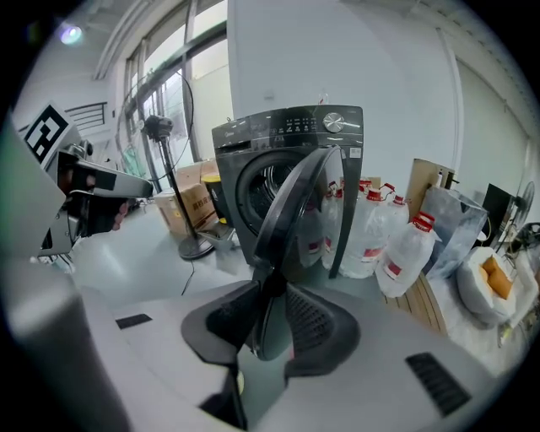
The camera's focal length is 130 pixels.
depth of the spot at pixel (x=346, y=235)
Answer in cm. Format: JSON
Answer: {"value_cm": 52.7}
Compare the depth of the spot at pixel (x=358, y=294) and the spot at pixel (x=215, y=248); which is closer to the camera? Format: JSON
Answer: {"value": "spot at pixel (x=358, y=294)"}
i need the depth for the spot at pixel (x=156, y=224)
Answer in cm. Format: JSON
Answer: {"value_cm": 163.3}
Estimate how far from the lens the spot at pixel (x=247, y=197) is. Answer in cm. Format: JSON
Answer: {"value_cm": 61.5}
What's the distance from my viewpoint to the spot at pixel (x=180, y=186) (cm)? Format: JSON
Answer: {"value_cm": 137.6}
